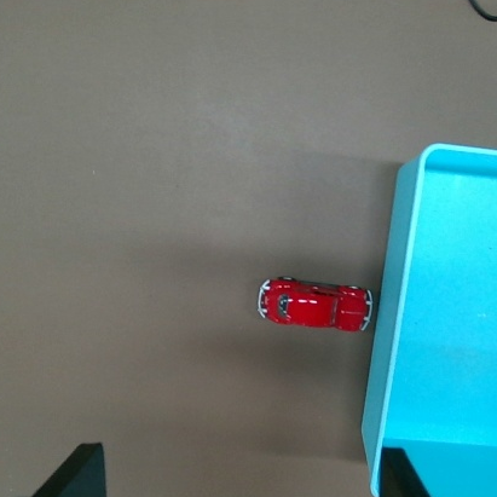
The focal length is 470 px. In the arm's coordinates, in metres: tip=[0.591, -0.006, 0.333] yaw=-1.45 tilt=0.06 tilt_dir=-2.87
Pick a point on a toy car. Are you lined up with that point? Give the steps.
Toy car: pixel (289, 301)
Going straight down, the gripper lands at: (261, 293)
Error right in the picture ≈ 0.029 m
Error up in the picture ≈ -0.005 m
Picture right, in the arm's axes = (cos(yaw), sin(yaw)) = (cos(-1.45), sin(-1.45)) = (0.121, -0.993)
Picture up, in the arm's axes = (-sin(yaw), cos(yaw)) = (0.993, 0.121)
Move = error right · picture right + error up · picture up = 0.029 · (0.121, -0.993) + (-0.005) · (0.993, 0.121) = (-0.001, -0.029) m
Target = tip + move = (0.591, -0.006) + (-0.001, -0.029) = (0.590, -0.035) m
Length of the move = √((-0.001)² + (-0.029)²) = 0.029 m
Lined up (within 0.02 m)? 0.029 ≥ 0.02, so no
